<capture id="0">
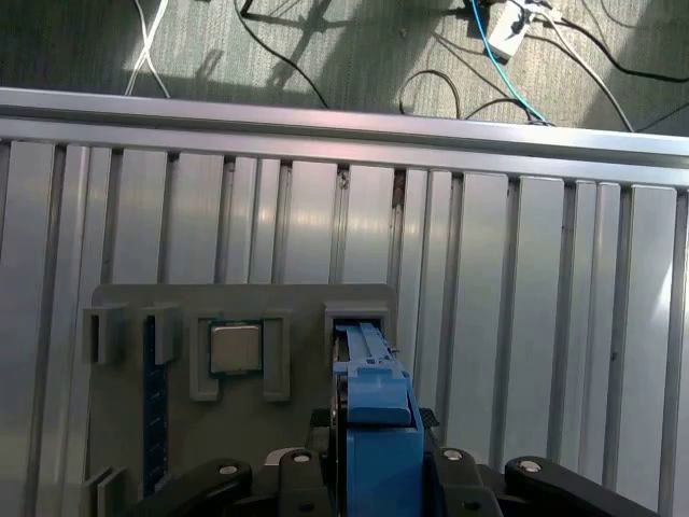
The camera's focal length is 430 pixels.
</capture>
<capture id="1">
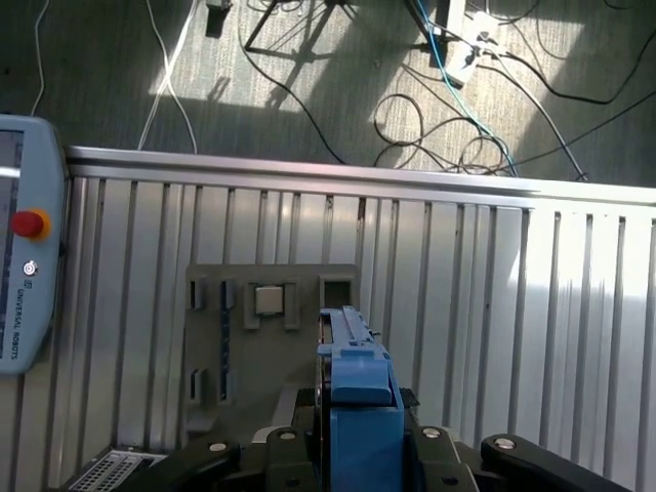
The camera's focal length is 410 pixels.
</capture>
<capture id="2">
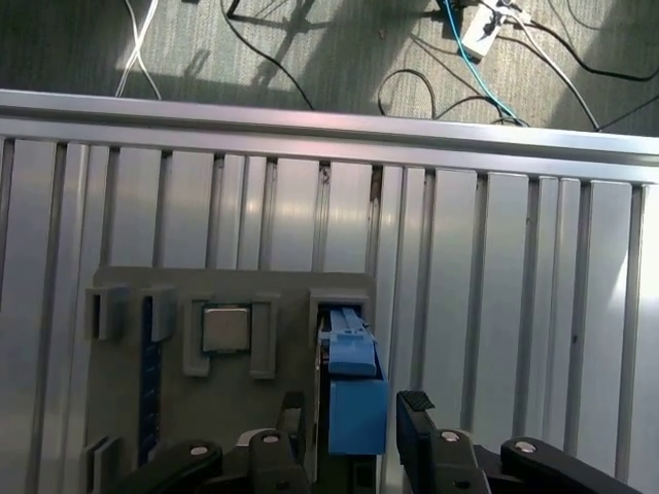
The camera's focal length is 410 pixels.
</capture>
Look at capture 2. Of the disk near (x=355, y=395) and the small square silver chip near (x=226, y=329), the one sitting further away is the small square silver chip.
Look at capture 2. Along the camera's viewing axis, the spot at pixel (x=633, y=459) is 12.0 in out.
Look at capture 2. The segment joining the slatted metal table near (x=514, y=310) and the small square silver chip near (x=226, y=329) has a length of 8.4 in.
